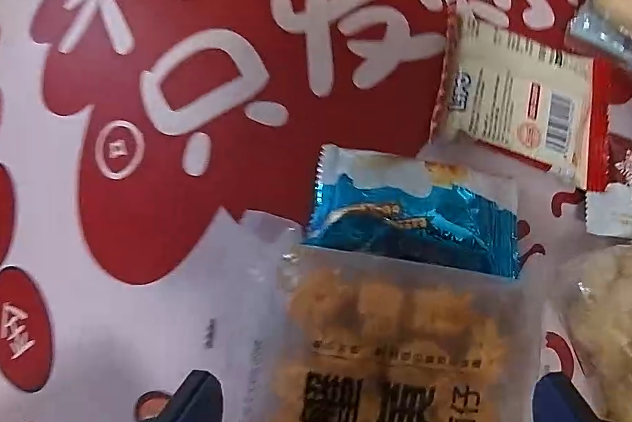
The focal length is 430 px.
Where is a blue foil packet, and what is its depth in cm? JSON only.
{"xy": [410, 216], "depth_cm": 14.0}
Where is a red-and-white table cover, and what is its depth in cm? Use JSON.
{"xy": [31, 140], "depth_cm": 16.3}
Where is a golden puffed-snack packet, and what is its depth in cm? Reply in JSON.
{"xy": [376, 382], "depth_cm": 11.9}
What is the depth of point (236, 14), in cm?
17.3
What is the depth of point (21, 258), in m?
0.158
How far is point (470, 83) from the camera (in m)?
0.157
